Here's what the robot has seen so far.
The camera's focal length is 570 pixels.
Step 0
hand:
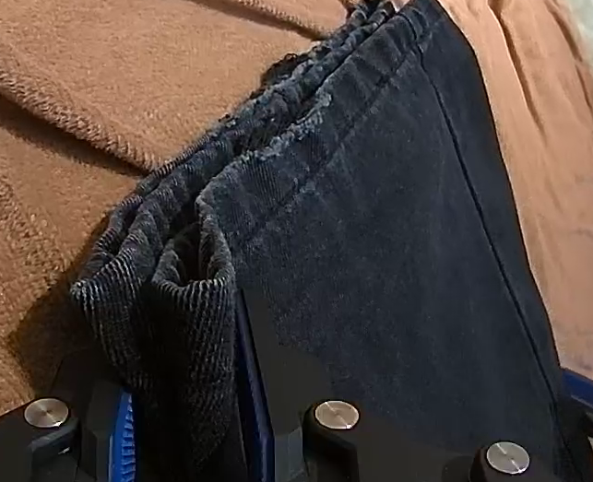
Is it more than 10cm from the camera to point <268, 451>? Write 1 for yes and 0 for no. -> 0
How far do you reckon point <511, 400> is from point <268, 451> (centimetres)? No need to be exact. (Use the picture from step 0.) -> 21cm
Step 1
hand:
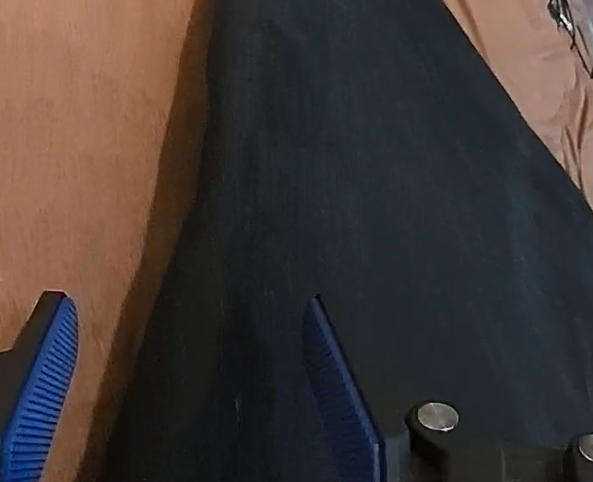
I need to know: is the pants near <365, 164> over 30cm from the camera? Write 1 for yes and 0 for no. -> 0
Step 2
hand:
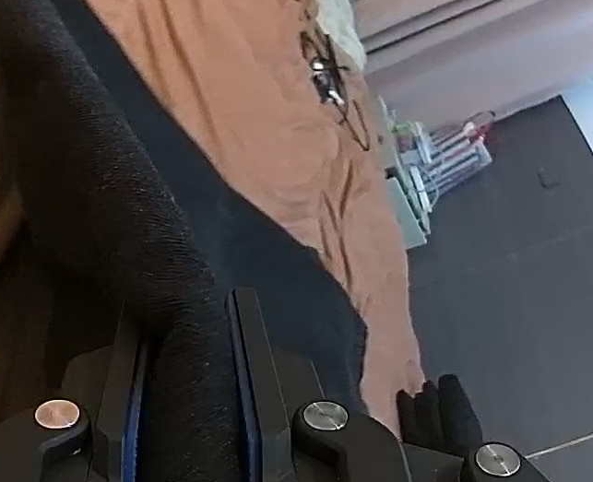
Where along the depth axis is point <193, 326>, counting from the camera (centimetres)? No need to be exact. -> Close to 10cm.
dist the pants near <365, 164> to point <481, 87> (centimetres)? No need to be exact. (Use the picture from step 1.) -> 14cm or so.
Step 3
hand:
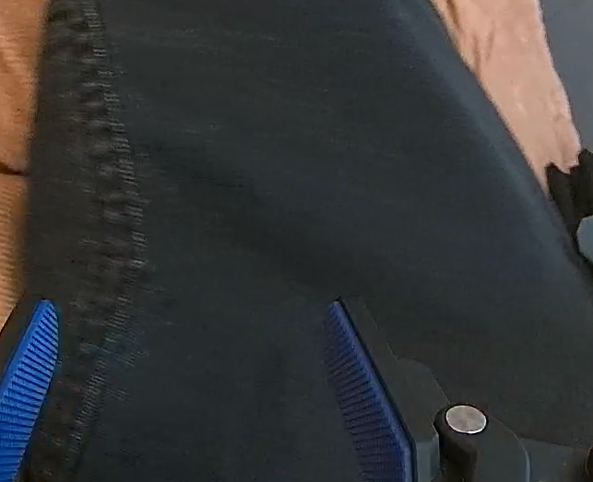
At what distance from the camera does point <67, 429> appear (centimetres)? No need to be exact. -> Roughly 12cm from the viewpoint.
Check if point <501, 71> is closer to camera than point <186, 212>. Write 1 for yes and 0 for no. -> 0
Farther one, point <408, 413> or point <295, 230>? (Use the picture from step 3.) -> Point <295, 230> lies farther out.
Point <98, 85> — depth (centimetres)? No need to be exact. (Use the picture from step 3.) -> Point <98, 85> sits about 14cm away.
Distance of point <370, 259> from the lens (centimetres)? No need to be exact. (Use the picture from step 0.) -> Depth: 17cm.
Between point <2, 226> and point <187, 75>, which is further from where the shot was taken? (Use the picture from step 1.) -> Point <187, 75>, by depth.
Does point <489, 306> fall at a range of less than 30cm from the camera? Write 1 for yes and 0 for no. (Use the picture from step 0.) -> 1
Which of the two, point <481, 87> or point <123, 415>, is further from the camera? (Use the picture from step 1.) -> That's point <481, 87>.
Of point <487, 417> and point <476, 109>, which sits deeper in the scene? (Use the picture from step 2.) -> My answer is point <476, 109>.
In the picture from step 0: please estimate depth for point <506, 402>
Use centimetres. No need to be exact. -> Estimated at 25cm.
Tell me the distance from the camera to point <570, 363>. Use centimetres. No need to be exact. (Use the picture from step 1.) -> 36cm or so.
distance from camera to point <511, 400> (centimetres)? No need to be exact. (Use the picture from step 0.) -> Looks like 25cm.
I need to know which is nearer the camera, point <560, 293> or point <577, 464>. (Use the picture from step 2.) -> Point <577, 464> is nearer.
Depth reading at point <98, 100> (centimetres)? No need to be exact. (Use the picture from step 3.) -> It's about 14cm away.
